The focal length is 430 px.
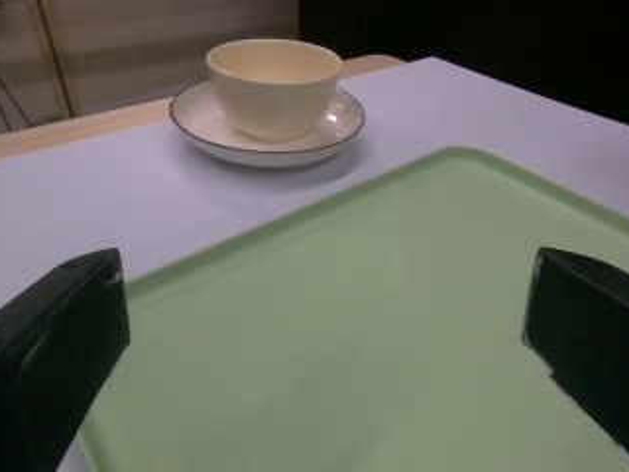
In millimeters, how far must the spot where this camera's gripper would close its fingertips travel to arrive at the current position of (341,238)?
190

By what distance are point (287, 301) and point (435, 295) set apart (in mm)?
92

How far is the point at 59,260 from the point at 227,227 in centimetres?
11.3

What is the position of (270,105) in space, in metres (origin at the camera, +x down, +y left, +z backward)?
(-0.107, 0.037, -0.347)

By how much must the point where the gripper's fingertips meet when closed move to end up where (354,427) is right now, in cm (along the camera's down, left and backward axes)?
(8.2, -1.8, -8.7)

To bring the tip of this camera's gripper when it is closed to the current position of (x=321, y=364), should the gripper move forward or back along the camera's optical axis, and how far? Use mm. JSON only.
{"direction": "forward", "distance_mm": 110}

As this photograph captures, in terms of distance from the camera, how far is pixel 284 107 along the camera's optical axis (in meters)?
0.349

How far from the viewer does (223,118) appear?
423mm

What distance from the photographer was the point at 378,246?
301mm

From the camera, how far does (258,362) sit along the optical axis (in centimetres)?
22.1

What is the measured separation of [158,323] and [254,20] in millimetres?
1610

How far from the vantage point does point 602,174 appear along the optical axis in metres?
0.416

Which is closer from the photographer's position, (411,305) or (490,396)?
(490,396)

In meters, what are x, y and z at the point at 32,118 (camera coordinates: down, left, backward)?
(-0.369, 0.888, -1.271)

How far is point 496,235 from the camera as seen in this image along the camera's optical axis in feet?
1.063

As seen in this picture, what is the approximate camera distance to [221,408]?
0.199 metres

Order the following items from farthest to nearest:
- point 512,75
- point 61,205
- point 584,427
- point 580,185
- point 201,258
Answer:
point 512,75
point 580,185
point 61,205
point 201,258
point 584,427

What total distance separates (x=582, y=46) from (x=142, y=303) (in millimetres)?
940

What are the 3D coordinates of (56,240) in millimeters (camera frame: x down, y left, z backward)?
(3, 178, -279)

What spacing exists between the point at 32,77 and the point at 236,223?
1.294m

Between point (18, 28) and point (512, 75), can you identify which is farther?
point (18, 28)

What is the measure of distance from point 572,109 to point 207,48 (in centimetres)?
133.4

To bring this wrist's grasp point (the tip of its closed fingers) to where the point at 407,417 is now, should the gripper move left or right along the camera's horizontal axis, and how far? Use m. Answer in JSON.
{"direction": "right", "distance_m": 0.044}

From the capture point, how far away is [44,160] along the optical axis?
35.3cm

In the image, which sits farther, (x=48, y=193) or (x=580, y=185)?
(x=580, y=185)

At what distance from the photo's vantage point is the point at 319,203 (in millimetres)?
316

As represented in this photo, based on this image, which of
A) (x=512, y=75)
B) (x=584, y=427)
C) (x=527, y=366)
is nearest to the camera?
(x=584, y=427)
